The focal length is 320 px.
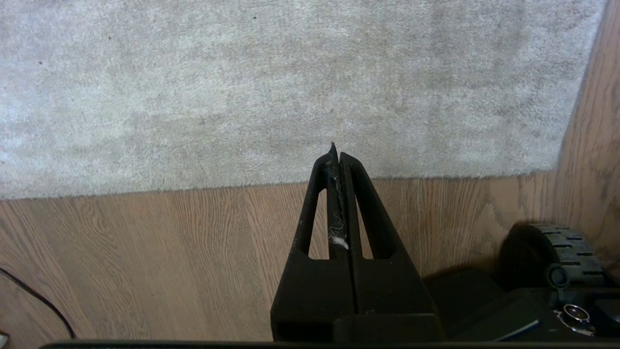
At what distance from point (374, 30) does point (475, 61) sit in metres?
0.141

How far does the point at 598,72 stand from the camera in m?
0.424

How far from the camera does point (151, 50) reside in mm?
427

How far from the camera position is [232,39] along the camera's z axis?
1.365 feet

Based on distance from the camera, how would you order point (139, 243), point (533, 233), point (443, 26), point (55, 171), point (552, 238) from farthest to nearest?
point (139, 243), point (55, 171), point (533, 233), point (552, 238), point (443, 26)

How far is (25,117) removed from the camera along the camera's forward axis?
481mm

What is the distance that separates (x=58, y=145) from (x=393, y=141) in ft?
1.730

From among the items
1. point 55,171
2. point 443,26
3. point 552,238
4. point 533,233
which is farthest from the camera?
point 55,171

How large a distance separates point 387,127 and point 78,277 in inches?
26.19

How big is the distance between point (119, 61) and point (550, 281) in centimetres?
62.1

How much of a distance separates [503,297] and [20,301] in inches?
35.44

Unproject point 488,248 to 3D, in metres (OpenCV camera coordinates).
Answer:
(0.317, 0.119, 0.551)

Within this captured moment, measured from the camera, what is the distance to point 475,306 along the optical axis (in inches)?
17.01

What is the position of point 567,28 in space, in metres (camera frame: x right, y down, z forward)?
(0.327, -0.193, 0.391)

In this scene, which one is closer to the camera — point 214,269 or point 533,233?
point 533,233

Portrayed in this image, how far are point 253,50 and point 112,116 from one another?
24.0 centimetres

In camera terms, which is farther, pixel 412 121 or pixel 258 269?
pixel 258 269

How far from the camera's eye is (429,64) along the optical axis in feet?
1.375

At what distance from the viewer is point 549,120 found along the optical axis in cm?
43.8

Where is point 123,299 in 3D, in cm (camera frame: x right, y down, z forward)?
(-38.9, 24.7, 65.5)

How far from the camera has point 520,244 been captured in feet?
1.585

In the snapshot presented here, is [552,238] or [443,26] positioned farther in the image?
[552,238]

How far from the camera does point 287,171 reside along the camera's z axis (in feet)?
1.630
